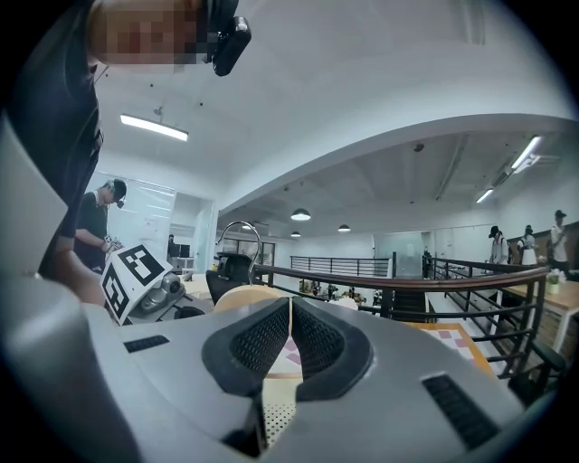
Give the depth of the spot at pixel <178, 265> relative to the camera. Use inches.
150.8 in
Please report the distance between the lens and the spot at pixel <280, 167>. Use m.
1.772 m
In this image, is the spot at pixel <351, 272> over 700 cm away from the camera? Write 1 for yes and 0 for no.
0
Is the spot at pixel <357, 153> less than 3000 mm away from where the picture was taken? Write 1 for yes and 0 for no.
1
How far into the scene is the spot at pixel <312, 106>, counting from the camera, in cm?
156.4 cm
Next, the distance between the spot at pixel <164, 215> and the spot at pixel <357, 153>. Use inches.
144.2 in
